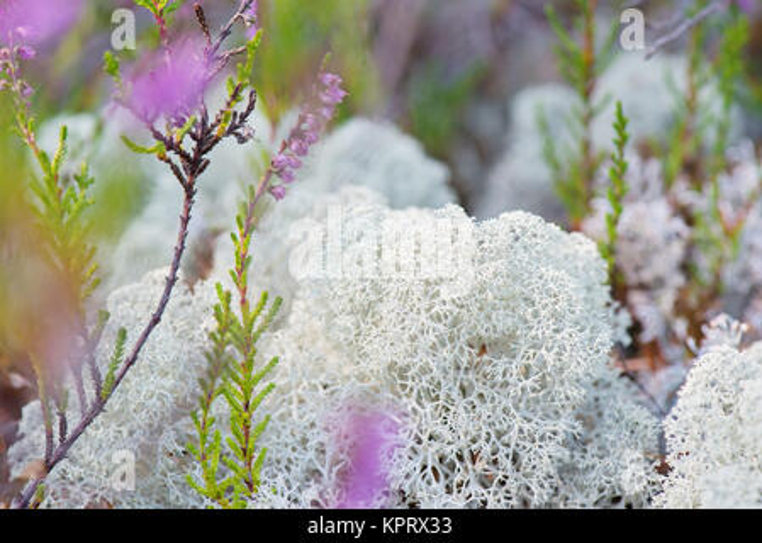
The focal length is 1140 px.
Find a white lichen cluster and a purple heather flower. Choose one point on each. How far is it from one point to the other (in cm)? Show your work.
White lichen cluster: at (403, 360), depth ≈ 22.5 cm
Purple heather flower: at (308, 129), depth ≈ 21.4 cm
Gap across the image ≈ 4.8 cm
Depth gap = 22.5 − 21.4 = 1.1 cm
Straight-line distance = √(gap across the image² + depth gap²) = √(4.8² + 1.1²) = 4.9 cm
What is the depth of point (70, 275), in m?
0.20
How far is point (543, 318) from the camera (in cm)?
22.8
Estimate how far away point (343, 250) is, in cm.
24.1
